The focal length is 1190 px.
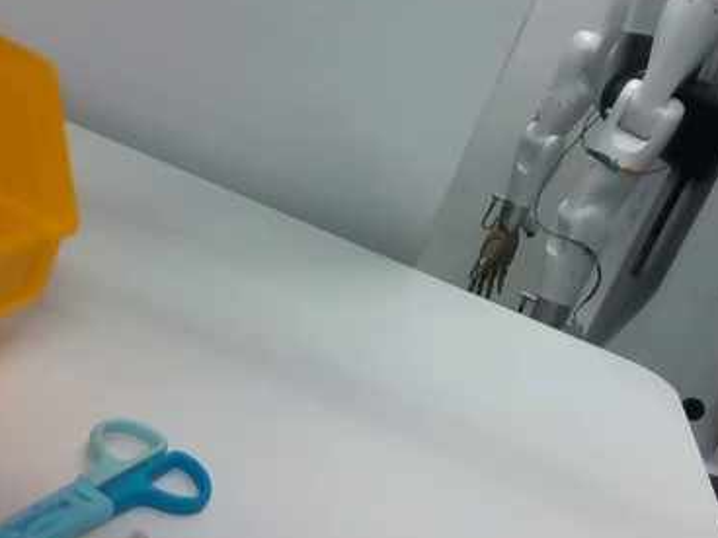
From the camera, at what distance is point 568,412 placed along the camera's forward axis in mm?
712

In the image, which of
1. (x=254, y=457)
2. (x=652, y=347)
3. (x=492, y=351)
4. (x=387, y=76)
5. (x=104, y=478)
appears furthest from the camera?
(x=652, y=347)

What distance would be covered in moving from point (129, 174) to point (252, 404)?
0.950 ft

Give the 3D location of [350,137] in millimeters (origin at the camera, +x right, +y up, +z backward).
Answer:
(-6, 96, -857)

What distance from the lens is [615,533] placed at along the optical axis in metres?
0.59

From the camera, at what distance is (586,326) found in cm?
208.5

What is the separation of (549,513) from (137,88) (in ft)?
1.48

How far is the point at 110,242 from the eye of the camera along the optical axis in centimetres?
67.0

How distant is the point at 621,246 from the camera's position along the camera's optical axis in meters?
2.03

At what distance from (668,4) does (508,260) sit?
0.74 meters

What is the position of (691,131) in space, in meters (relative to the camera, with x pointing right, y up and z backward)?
(0.542, 0.226, -1.976)

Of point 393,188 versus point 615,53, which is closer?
point 393,188

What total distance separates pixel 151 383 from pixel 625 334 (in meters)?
1.66

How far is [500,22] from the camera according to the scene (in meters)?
0.83

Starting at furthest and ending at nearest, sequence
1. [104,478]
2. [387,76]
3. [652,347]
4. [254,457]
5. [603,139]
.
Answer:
1. [652,347]
2. [603,139]
3. [387,76]
4. [254,457]
5. [104,478]

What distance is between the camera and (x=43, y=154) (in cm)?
49.5

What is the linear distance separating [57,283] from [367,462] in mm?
182

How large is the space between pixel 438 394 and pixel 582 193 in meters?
1.29

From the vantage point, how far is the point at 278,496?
1.613 feet

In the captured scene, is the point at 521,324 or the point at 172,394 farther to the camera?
the point at 521,324

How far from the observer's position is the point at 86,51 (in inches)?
33.65

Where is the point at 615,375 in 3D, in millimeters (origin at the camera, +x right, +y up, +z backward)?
(170, -70, -805)

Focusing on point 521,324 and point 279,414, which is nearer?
point 279,414
